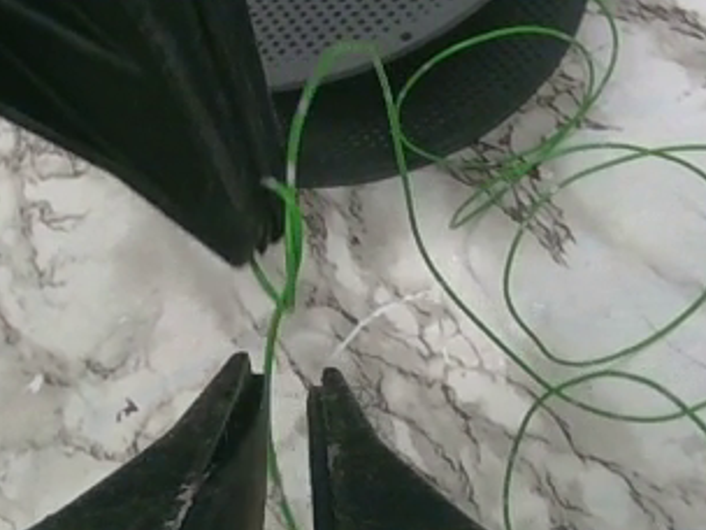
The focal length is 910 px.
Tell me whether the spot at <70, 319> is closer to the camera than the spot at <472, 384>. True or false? False
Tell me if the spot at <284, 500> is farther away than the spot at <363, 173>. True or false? False
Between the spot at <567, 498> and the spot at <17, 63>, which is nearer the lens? The spot at <17, 63>
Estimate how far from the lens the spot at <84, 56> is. About 151 mm
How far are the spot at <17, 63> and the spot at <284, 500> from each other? About 193 mm
